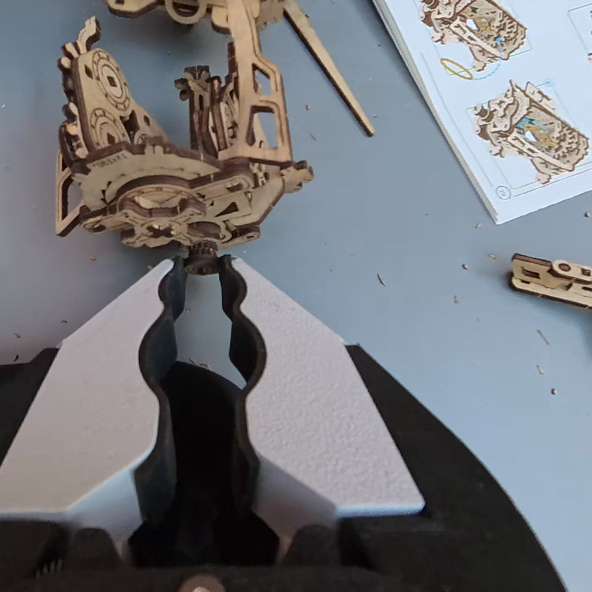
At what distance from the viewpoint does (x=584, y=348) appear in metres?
0.194

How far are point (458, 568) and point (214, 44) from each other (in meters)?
0.210

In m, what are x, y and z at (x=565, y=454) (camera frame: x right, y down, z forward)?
(0.092, 0.057, 0.180)

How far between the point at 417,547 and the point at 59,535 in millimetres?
50

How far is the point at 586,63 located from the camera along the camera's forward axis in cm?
23.2

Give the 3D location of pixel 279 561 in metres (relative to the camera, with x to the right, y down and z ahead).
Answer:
(-0.007, 0.080, 0.133)

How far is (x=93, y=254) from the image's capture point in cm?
15.8

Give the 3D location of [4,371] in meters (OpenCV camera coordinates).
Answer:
(-0.095, 0.025, 0.125)

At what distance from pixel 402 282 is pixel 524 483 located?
0.082 meters

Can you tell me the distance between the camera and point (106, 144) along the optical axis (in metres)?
0.111

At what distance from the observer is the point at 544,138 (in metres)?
0.217

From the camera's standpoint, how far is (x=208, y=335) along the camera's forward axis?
0.160 m

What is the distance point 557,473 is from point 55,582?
0.177 metres

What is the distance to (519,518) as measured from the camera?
0.070 meters

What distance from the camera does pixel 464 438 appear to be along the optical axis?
0.173 meters

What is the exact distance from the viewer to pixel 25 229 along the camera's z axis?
0.154 metres
